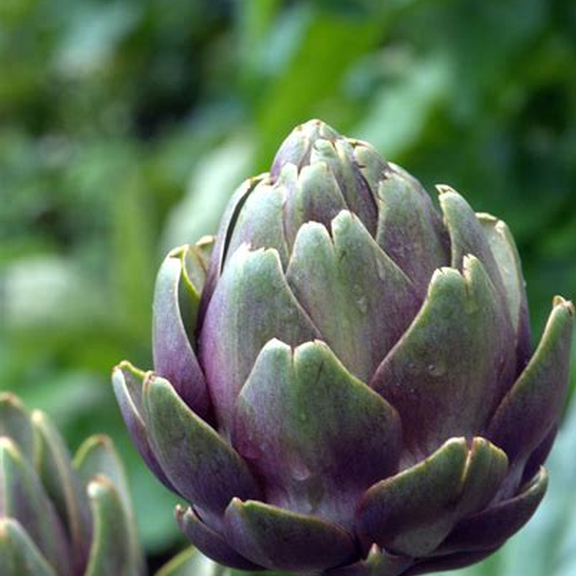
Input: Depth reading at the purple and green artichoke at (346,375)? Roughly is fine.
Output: about 471 millimeters
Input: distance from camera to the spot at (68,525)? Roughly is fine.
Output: about 621 millimeters
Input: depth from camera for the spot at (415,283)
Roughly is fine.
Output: about 484 millimeters
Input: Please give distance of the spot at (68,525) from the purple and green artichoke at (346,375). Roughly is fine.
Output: about 173 millimeters
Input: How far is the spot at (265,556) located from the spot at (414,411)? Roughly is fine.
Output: about 46 millimeters
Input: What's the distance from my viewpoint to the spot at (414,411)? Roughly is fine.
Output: about 481 millimeters
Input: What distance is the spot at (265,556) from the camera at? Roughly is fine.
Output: about 491 millimeters
